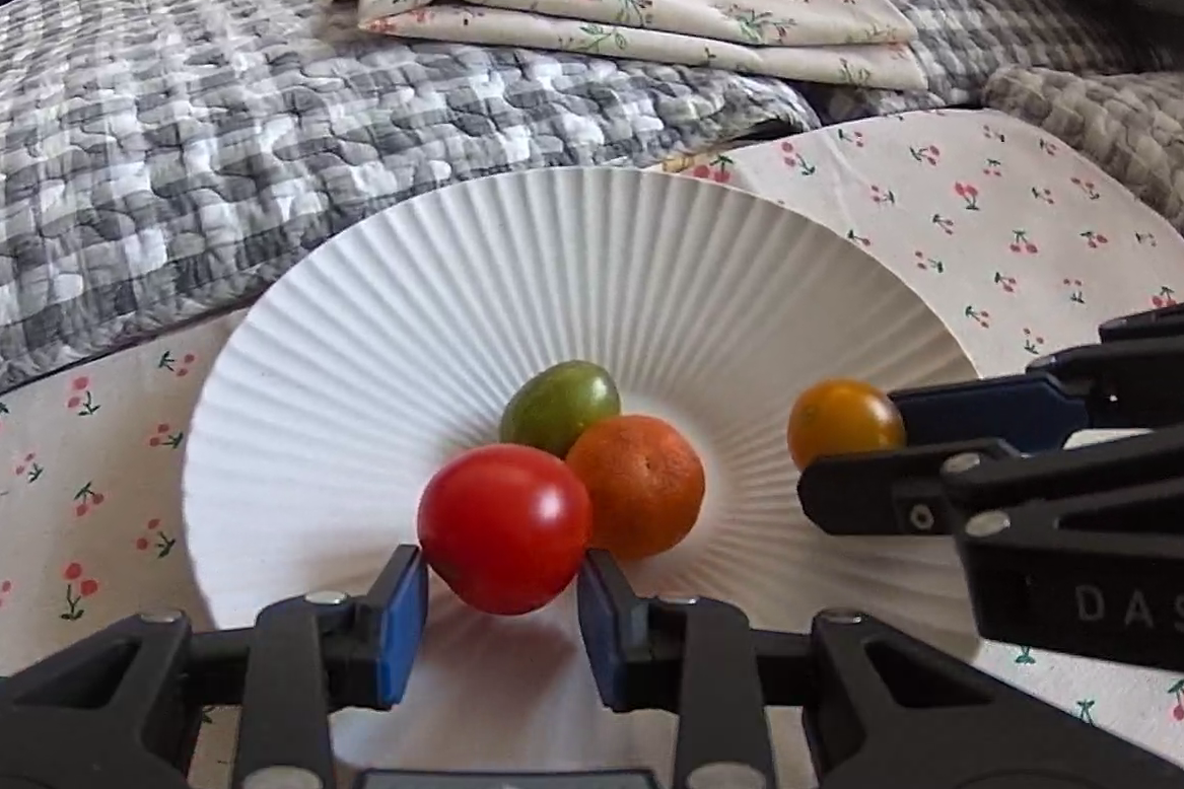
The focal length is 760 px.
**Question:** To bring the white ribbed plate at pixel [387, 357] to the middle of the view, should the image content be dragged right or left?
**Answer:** right

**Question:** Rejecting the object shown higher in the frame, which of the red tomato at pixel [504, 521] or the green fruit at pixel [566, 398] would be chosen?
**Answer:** the red tomato

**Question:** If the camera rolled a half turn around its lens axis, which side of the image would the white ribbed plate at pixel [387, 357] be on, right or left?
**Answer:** right

